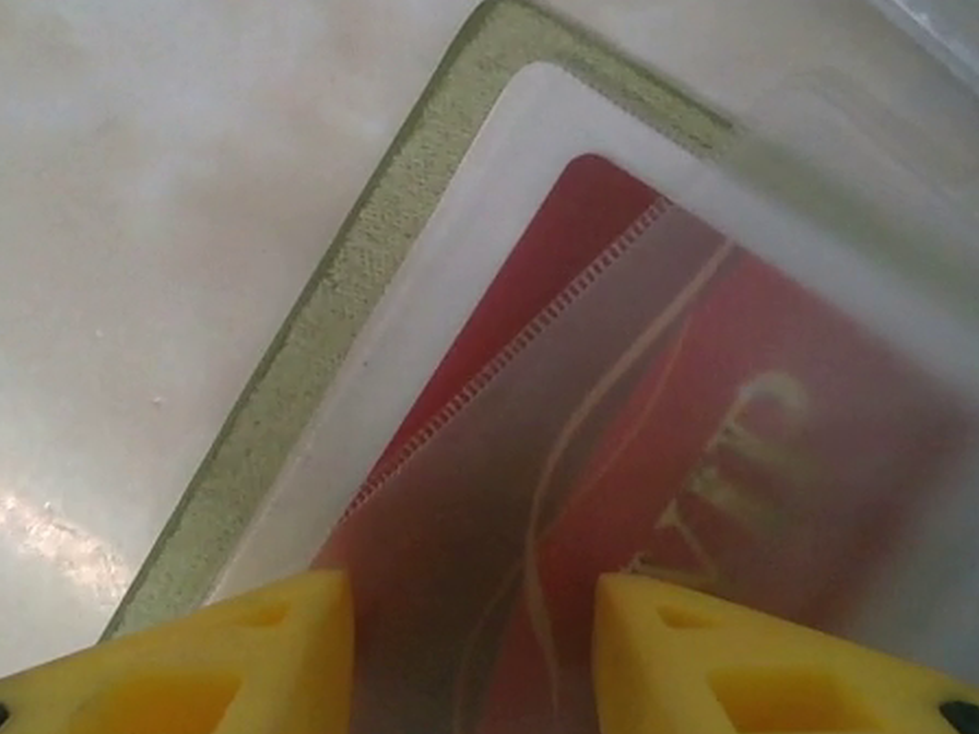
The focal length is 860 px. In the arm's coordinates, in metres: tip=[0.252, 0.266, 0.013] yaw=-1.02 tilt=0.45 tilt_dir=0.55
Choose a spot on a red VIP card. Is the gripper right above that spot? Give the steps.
Red VIP card: at (643, 403)
Where the gripper would land: (478, 606)
Error right in the image ≈ 0.018 m
Error up in the image ≈ 0.023 m
Image right, in the arm's axes = (cos(yaw), sin(yaw)) = (cos(-1.02), sin(-1.02)) = (0.523, -0.852)
Image up, in the arm's axes = (-sin(yaw), cos(yaw)) = (0.852, 0.523)
Move = error right * image right + error up * image up = 0.018 * (0.523, -0.852) + 0.023 * (0.852, 0.523) = (0.029, -0.003) m
New position = tip + move = (0.252, 0.266) + (0.029, -0.003) = (0.281, 0.263) m
Length of the move = sqrt(0.029^2 + (-0.003)^2) = 0.029 m
Lined up (within 0.02 m)? 0.029 >= 0.02, so no
